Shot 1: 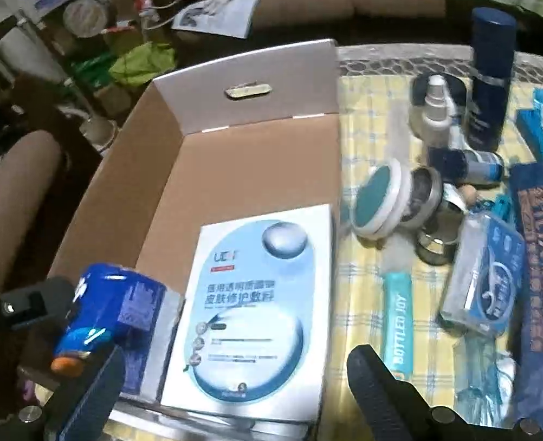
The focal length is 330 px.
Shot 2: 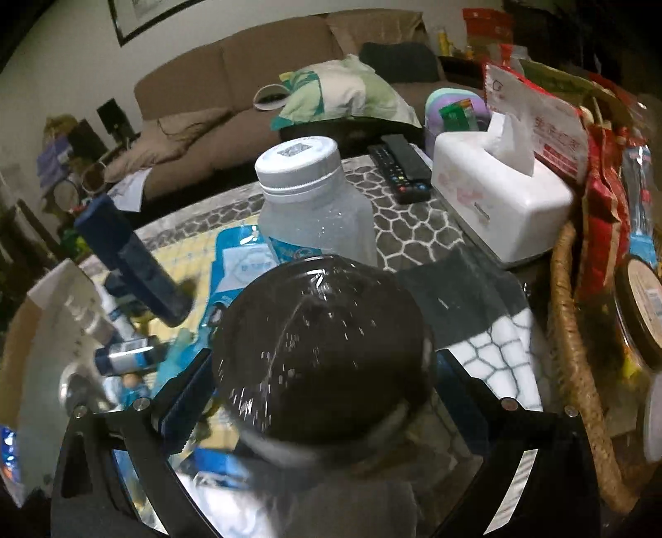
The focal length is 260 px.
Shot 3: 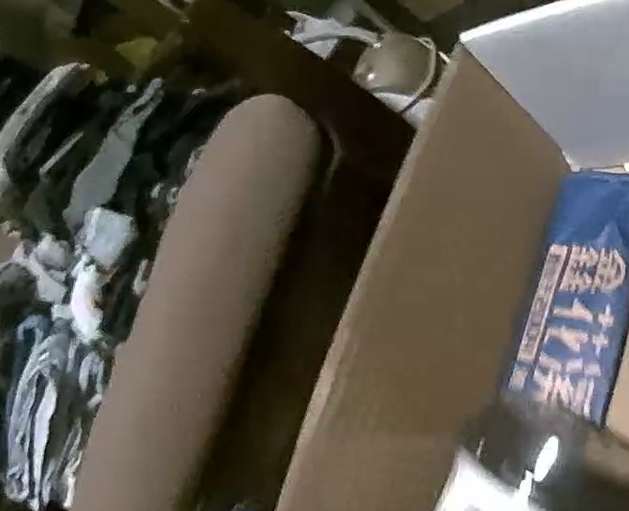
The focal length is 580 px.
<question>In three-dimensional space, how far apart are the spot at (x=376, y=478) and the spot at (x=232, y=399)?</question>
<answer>55.3 cm</answer>
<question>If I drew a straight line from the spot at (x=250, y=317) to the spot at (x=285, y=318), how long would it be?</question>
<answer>6.2 cm</answer>
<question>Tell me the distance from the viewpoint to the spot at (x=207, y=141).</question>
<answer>84.6 cm</answer>
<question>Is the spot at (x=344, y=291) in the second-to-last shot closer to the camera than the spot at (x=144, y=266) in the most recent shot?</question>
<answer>yes</answer>
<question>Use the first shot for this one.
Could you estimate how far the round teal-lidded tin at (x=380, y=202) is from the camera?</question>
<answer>26.9 cm</answer>
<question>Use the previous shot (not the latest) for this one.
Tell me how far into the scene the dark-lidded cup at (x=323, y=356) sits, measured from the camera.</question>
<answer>7.1 cm</answer>
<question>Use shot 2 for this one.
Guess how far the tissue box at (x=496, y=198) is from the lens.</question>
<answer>18.7 cm</answer>
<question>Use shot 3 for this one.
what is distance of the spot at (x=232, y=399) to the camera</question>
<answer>74.8 cm</answer>
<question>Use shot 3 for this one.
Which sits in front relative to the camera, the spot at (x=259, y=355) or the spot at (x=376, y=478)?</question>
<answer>the spot at (x=376, y=478)</answer>
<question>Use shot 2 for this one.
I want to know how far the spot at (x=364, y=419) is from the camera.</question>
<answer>6.1 cm</answer>
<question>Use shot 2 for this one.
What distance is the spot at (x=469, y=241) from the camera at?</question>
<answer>24.8 cm</answer>
